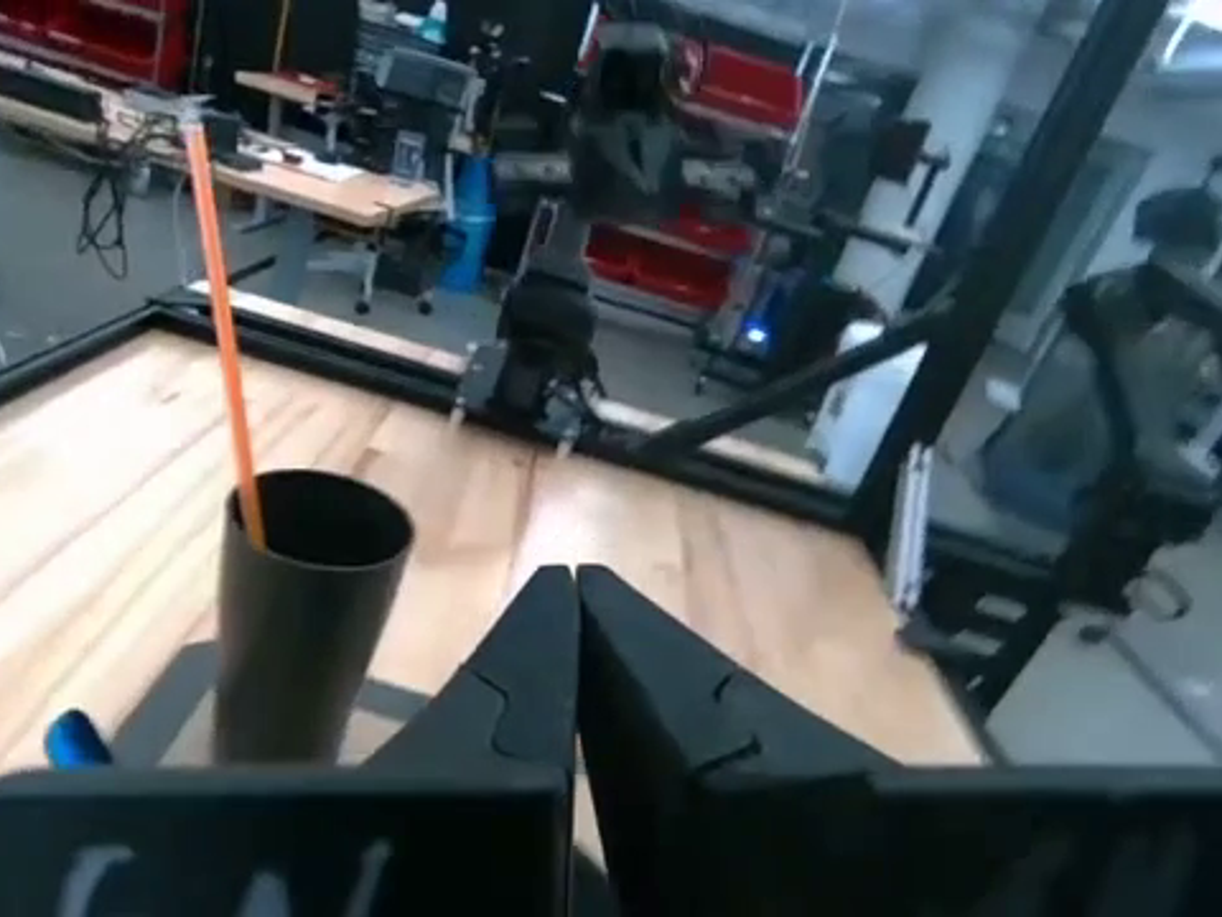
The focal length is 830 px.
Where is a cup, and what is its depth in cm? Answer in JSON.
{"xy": [306, 589], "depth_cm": 30.5}
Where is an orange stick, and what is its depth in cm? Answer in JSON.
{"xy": [238, 411], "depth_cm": 32.2}
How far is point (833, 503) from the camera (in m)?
0.824
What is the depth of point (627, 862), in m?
0.078
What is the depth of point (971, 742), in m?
0.548
